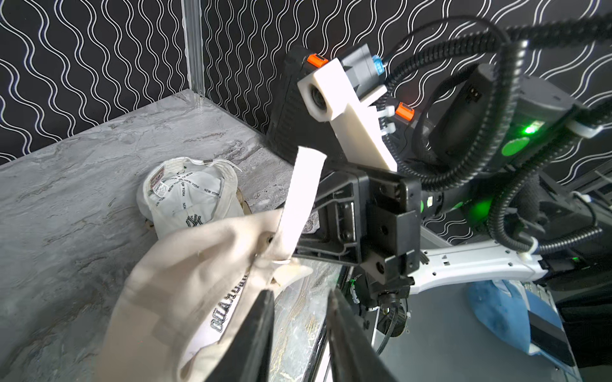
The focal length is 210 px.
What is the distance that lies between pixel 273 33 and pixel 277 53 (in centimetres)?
4.2

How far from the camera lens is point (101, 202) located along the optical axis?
1.430 feet

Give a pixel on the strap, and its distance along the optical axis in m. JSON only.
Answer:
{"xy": [302, 191], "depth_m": 0.122}

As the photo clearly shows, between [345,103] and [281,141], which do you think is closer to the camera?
[345,103]

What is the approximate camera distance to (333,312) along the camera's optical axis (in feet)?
0.258

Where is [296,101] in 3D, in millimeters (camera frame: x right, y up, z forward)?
(-13, 184, 532)

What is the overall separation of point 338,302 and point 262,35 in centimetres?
65.6

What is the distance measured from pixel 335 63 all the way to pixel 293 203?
0.309 ft

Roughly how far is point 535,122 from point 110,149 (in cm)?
72.0

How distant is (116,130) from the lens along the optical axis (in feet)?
1.811

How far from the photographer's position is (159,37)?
606 millimetres

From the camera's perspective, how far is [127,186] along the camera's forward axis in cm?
47.2

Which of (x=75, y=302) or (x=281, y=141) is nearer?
(x=75, y=302)

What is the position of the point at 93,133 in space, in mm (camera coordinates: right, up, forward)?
(-511, 107, 525)

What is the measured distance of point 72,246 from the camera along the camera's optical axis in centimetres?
37.7

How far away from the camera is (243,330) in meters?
0.070

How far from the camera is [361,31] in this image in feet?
1.493
